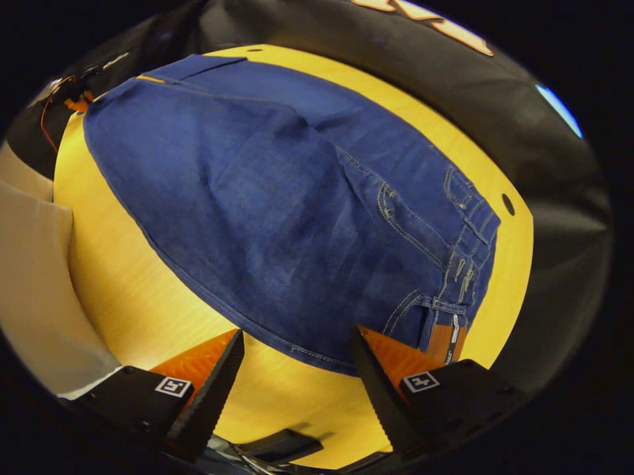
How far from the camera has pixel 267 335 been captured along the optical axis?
143mm

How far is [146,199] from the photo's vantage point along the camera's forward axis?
15.3cm

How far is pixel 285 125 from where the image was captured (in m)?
0.219

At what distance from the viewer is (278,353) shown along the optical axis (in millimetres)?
149

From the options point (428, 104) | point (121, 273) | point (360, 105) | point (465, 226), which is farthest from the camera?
point (428, 104)

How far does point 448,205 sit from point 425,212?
0.050 meters

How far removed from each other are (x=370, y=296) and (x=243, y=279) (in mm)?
106

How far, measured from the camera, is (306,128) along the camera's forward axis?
224mm

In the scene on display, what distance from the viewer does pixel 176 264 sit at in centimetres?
14.4

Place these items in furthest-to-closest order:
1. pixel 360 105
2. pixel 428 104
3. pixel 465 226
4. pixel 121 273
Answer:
pixel 428 104, pixel 360 105, pixel 465 226, pixel 121 273

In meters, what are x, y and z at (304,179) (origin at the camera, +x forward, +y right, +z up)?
(0.197, -0.012, 0.064)

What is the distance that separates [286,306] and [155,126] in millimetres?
304

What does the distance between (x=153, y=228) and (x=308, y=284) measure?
0.487 ft

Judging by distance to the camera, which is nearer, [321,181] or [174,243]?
[174,243]

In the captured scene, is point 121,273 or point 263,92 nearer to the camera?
point 121,273

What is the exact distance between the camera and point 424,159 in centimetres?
25.7

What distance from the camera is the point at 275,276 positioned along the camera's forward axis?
0.160 metres

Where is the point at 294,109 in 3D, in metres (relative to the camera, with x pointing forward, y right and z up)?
(0.238, -0.025, 0.197)

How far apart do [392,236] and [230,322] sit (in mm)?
171

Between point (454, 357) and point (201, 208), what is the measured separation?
0.296 m

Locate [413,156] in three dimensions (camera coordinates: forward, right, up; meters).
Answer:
(0.253, 0.136, 0.126)

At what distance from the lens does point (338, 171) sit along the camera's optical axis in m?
0.212

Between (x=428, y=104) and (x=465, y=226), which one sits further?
(x=428, y=104)
